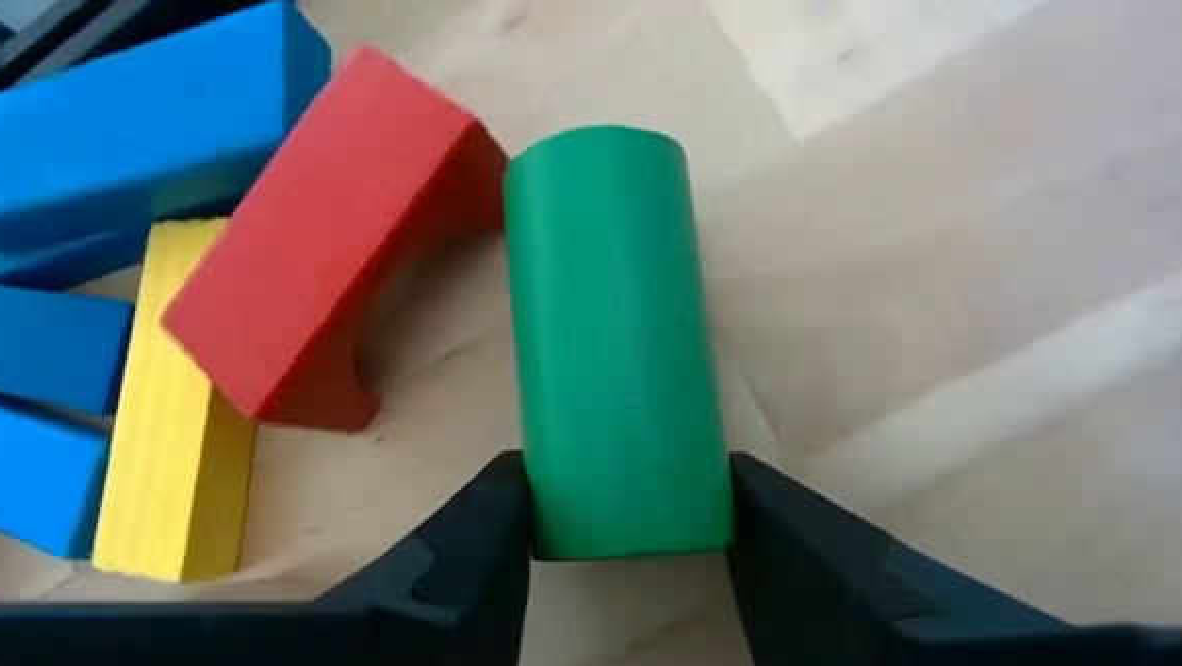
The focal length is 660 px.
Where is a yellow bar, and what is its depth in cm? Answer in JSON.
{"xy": [176, 399], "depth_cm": 12.9}
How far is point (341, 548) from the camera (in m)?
0.130
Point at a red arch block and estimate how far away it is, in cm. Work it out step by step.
Position in the image: (331, 233)
Edges: (239, 408), (448, 98)
Size in pixels = √((448 − 239)² + (408 − 98)²) = 374 px
Actual size ≈ 6.0 cm
Depth = focal length × actual size / size in pixels = 660 × 6.0 / 374 = 10.6 cm
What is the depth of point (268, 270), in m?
0.110
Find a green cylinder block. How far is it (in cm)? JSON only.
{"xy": [617, 336], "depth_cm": 9.0}
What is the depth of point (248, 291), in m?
0.110
